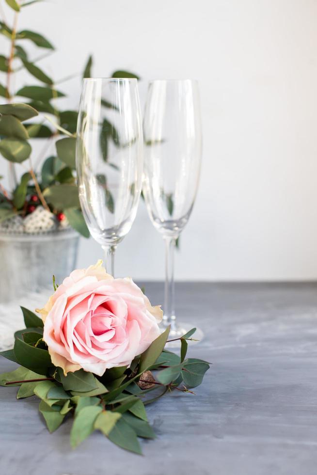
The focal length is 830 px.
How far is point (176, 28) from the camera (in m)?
0.945
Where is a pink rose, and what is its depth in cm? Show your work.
Location: (98, 322)
Opposite edges: (43, 330), (162, 312)
Span in pixels = √((162 - 43)² + (330 - 312)²) = 120 px
Physical span ≈ 8.8 cm
Distance = focal length · physical span / span in pixels = 830 · 8.8 / 120 = 60.9 cm
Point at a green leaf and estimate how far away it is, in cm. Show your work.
Location: (153, 351)
Opposite edges: (139, 372), (169, 327)
Span in pixels = √((169 - 139)² + (372 - 327)²) = 54 px
Physical span ≈ 4.0 cm
Distance = focal length · physical span / span in pixels = 830 · 4.0 / 54 = 61.5 cm
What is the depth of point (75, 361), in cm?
60.0
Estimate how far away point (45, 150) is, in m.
0.972
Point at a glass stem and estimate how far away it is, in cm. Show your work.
Location: (169, 284)
Opposite edges: (169, 237), (170, 329)
Span in pixels = √((170 - 169)² + (329 - 237)²) = 92 px
Physical span ≈ 8.7 cm
Distance = focal length · physical span / span in pixels = 830 · 8.7 / 92 = 78.5 cm
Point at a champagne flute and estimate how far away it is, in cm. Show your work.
Location: (172, 171)
Opposite edges: (172, 82), (172, 338)
Span in pixels = 338 - 82 = 256 px
Physical span ≈ 22.6 cm
Distance = focal length · physical span / span in pixels = 830 · 22.6 / 256 = 73.3 cm
